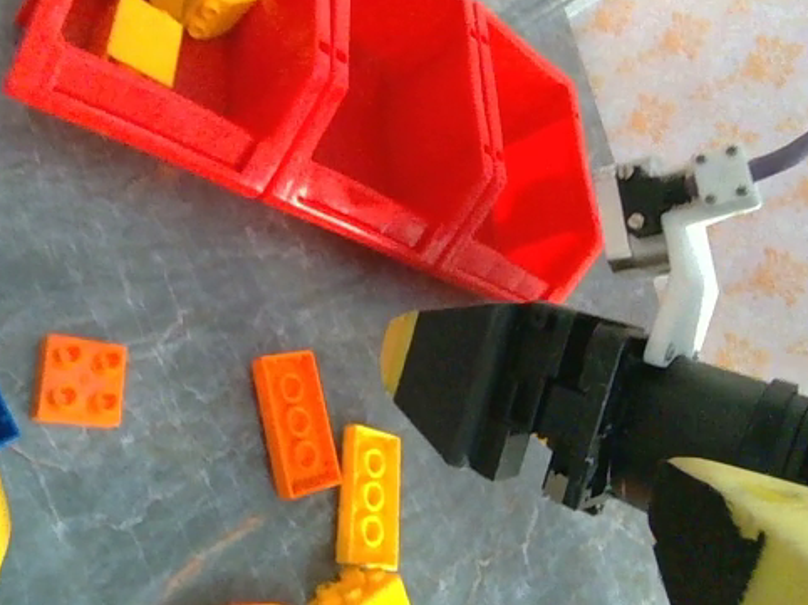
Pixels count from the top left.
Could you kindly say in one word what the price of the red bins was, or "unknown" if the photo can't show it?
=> Unknown
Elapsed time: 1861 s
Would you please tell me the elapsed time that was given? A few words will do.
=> 1861 seconds
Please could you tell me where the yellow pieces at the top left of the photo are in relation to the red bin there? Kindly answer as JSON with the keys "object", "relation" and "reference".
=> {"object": "yellow pieces", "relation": "in", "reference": "red bin"}
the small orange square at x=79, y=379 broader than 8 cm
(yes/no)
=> No
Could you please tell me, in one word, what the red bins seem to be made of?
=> Plastic
